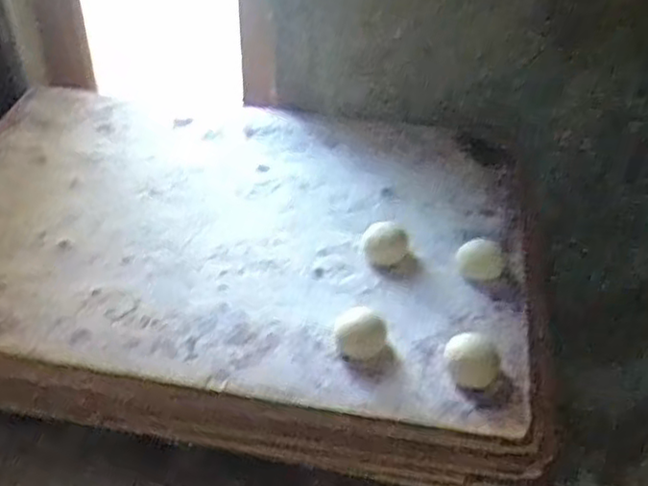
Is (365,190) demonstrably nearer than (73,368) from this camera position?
No

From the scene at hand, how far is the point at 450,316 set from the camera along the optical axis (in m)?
0.623

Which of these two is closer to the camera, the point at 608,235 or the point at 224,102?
the point at 608,235

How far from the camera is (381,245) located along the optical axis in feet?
2.197

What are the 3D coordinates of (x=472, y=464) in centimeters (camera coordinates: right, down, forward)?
(11.6, 17.2, 56.0)

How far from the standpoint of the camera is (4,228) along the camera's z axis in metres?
0.705

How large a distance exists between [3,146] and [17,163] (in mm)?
42

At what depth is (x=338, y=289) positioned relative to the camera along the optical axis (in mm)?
644

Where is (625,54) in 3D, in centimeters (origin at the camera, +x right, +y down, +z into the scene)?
(33.2, -20.8, 80.1)

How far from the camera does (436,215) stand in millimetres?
732

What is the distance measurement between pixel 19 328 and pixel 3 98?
533mm

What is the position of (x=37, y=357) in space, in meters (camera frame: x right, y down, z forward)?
(-0.239, 0.096, 0.585)

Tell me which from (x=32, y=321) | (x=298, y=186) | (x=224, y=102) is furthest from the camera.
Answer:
(x=224, y=102)

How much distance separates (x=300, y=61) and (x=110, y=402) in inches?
19.28

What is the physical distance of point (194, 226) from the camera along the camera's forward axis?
701mm

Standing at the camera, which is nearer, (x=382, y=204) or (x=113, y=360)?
(x=113, y=360)

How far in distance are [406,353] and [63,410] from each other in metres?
0.294

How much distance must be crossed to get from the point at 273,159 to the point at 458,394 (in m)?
0.359

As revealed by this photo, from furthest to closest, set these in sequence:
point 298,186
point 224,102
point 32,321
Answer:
point 224,102, point 298,186, point 32,321

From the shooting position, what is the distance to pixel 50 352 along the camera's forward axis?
583mm

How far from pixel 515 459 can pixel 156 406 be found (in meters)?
0.285

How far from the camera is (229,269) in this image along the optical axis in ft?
2.155

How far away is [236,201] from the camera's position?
74.6cm
